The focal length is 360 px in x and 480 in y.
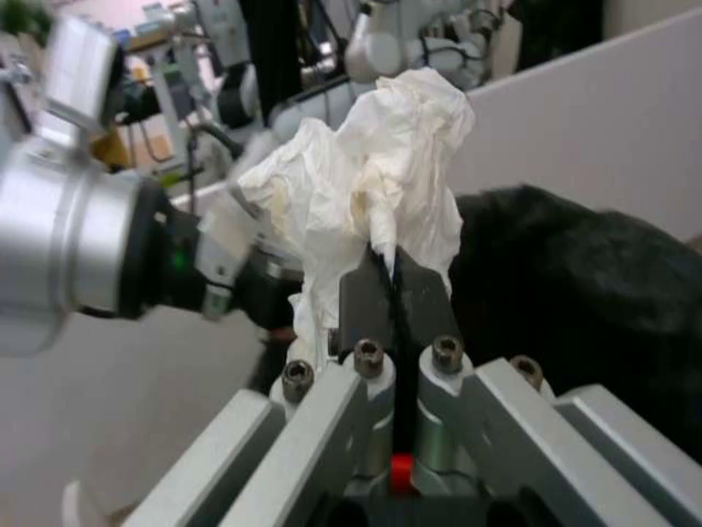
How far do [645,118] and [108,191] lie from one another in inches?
35.90

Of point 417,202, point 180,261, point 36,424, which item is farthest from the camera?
point 36,424

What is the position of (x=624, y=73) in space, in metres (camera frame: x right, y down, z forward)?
(0.516, -0.270, 0.673)

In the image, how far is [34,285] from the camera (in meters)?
0.195

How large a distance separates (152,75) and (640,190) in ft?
9.223

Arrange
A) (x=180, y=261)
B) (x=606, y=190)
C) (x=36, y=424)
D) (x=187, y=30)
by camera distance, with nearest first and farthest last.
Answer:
(x=180, y=261) < (x=36, y=424) < (x=606, y=190) < (x=187, y=30)

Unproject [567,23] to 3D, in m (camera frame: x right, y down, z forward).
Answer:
(0.773, -0.646, 1.275)

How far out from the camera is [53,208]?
19.3cm

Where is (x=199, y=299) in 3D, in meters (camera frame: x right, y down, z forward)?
(-0.098, 0.017, 0.230)

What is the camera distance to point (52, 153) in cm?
19.3

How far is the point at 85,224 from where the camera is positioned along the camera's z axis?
20.0 cm

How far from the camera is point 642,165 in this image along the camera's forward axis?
74.8 centimetres

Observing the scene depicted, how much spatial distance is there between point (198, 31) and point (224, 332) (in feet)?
7.240

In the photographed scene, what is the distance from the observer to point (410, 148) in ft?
0.510

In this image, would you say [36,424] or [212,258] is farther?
[36,424]

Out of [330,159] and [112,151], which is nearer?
[330,159]

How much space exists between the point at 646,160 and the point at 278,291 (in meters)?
0.853

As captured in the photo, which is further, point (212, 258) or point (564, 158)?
point (564, 158)

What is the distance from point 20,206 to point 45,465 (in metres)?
0.629

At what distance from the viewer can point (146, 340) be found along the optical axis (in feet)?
1.956

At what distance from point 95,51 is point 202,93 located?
8.156ft

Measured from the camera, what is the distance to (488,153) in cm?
65.1

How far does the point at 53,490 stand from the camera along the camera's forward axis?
0.638 meters
